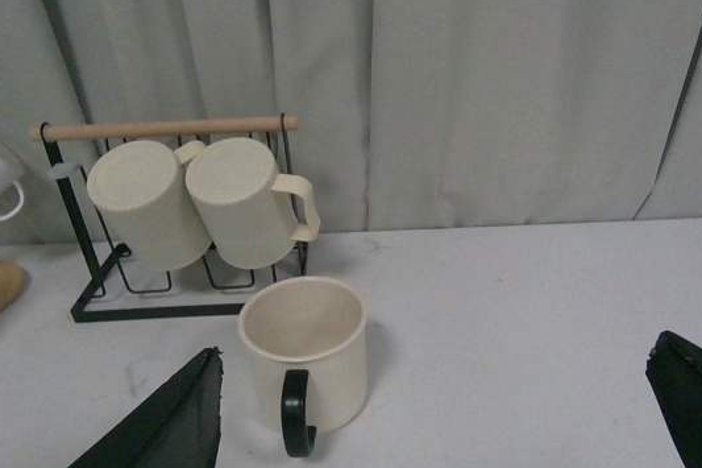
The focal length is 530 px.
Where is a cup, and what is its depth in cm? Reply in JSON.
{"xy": [302, 326], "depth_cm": 44.6}
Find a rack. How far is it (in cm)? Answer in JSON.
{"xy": [275, 128], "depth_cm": 47.8}
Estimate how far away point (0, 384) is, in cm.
44.2
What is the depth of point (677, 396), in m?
0.091
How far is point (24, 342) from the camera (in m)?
0.487
